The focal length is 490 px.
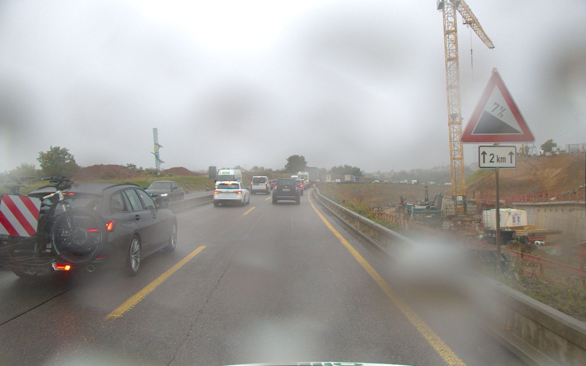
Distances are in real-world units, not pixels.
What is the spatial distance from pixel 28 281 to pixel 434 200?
18.0 feet

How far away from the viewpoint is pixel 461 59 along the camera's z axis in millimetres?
7280

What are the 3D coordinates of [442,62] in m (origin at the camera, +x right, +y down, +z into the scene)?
(2.14, -1.67, 7.31)

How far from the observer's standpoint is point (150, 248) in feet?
21.8

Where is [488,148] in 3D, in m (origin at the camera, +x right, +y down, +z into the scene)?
(2.80, -0.45, 7.22)

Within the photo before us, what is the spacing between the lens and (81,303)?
610 cm

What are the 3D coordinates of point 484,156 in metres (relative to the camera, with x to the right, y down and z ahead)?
(2.74, -0.34, 7.22)

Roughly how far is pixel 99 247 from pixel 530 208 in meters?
75.7

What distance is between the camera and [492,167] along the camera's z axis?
7.25 metres

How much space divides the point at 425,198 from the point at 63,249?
506cm

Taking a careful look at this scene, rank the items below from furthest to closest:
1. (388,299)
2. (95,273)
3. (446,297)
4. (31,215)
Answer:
(388,299) > (446,297) > (95,273) > (31,215)

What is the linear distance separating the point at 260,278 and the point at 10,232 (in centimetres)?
364

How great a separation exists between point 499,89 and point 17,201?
21.7 ft

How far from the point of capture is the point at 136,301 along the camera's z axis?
631cm

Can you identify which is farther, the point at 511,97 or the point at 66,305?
the point at 511,97

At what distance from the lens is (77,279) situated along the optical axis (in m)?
5.97

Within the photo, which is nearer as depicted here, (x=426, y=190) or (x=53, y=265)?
(x=53, y=265)

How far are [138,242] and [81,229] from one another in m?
0.76

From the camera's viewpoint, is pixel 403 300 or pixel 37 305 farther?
pixel 403 300

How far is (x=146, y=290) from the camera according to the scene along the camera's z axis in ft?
22.6

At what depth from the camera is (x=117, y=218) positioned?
6.40 metres

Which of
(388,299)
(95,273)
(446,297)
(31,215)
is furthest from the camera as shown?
(388,299)

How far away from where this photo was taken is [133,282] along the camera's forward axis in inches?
282
